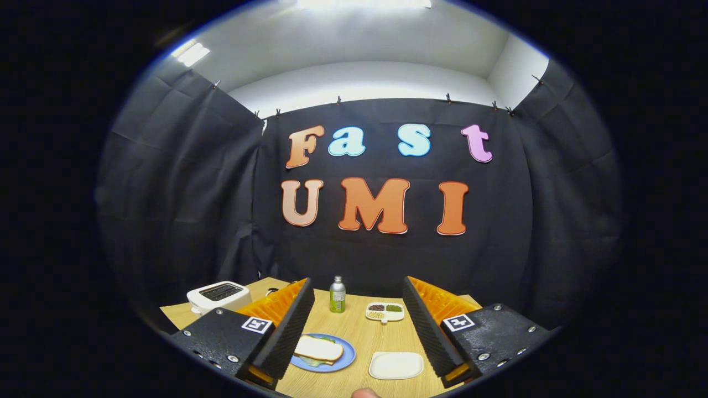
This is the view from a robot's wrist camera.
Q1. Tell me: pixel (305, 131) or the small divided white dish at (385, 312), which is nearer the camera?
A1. The small divided white dish at (385, 312)

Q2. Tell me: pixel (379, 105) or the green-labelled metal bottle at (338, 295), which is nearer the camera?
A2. The green-labelled metal bottle at (338, 295)

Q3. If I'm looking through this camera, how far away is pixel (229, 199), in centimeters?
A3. Around 102.4 centimeters

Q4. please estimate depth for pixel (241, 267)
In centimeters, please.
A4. Around 102.0 centimeters

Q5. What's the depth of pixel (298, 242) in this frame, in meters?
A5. Around 1.068 meters

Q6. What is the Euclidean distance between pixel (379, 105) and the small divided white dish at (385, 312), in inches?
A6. Around 52.7 inches

